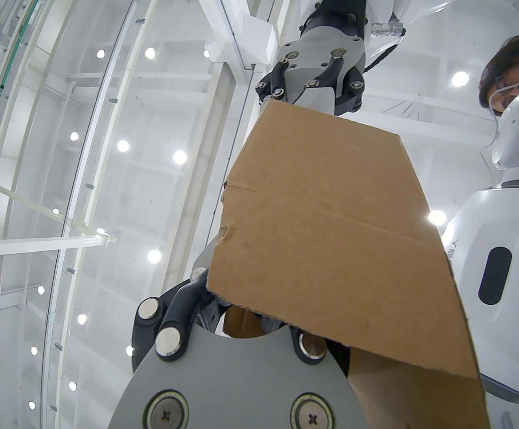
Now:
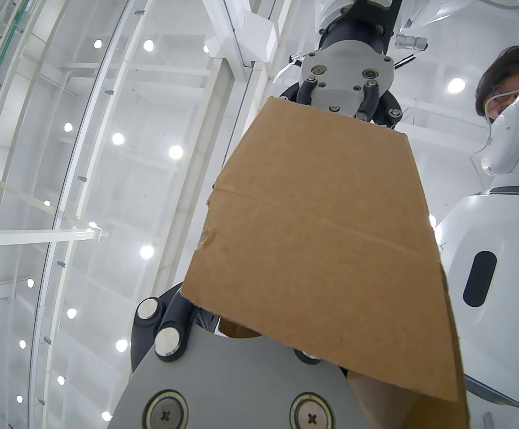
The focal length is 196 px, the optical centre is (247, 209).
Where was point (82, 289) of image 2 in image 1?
[91, 295]
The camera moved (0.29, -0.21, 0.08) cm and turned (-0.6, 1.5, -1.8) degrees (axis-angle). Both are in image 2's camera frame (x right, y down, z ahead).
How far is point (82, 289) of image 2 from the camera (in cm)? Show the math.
Same point in image 1: (91, 295)
Lens distortion: small
Corrected for the turn = (91, 295) rotated by (0.6, -1.5, 1.8) degrees = (80, 289)
Parallax in x = 80 − 82 = -2 px, too small to triangulate
Depth by eye ≈ 375.1 cm
